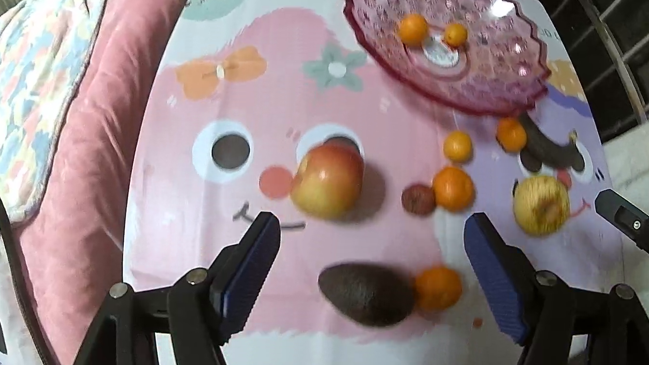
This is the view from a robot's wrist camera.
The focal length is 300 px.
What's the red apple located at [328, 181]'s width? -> Approximately 0.055 metres
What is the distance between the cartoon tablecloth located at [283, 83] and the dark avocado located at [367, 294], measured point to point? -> Approximately 0.234 metres
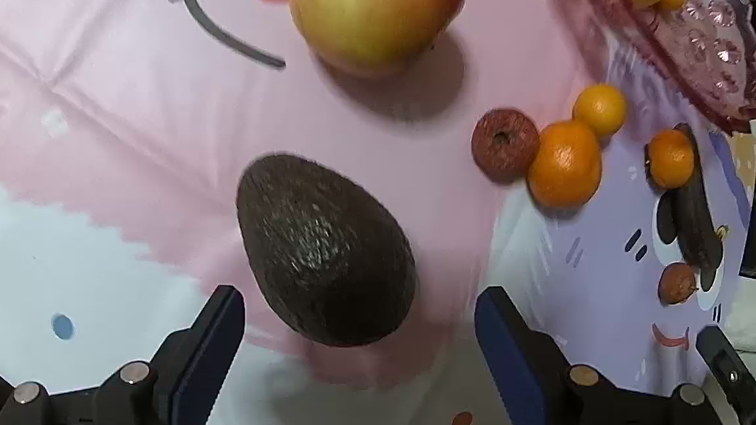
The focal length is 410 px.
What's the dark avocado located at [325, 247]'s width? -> Approximately 0.054 metres
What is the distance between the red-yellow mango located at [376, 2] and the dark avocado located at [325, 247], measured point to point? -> Approximately 0.084 metres
